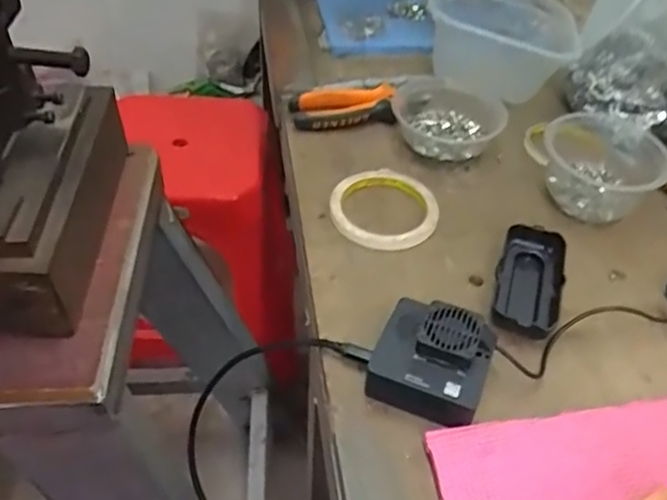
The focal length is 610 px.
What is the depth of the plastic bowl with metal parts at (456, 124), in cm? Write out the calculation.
Endpoints: (393, 114), (508, 114)
Physical size ≈ 12.1 cm
Size in the image = 508 - 393 = 115 px
Depth = focal length · physical size / size in the image = 610 · 12.1 / 115 = 64.2 cm
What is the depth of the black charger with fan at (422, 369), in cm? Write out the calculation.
Endpoints: (377, 342), (485, 381)
Physical size ≈ 8.1 cm
Size in the image = √((485 - 377)² + (381 - 342)²) = 115 px
Depth = focal length · physical size / size in the image = 610 · 8.1 / 115 = 43.0 cm
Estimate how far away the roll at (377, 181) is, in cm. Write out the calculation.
Endpoints: (329, 210), (439, 210)
Physical size ≈ 10.1 cm
Size in the image = 439 - 329 = 110 px
Depth = focal length · physical size / size in the image = 610 · 10.1 / 110 = 56.0 cm
